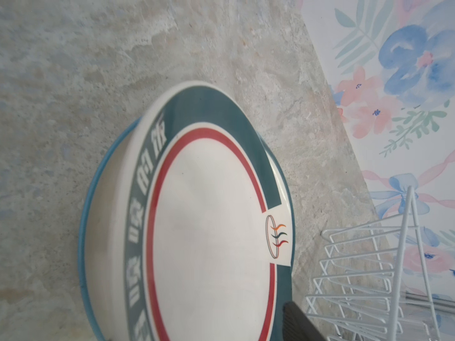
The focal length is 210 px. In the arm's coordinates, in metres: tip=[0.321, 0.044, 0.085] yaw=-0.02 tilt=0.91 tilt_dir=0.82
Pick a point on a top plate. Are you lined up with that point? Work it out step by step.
Top plate: at (209, 227)
Where the gripper would land if lowered vertically: (148, 282)
Error right in the image ≈ 0.030 m
Error up in the image ≈ 0.036 m
Image right, in the arm's axes = (cos(yaw), sin(yaw)) = (cos(-0.02), sin(-0.02)) = (1.000, -0.020)
Image up, in the arm's axes = (-sin(yaw), cos(yaw)) = (0.020, 1.000)
Move = error right * image right + error up * image up = 0.030 * (1.000, -0.020) + 0.036 * (0.020, 1.000) = (0.031, 0.035) m
New position = tip + move = (0.321, 0.044) + (0.031, 0.035) = (0.352, 0.079) m
Length of the move = sqrt(0.031^2 + 0.035^2) = 0.047 m
Lined up (within 0.02 m)? 0.047 >= 0.02, so no
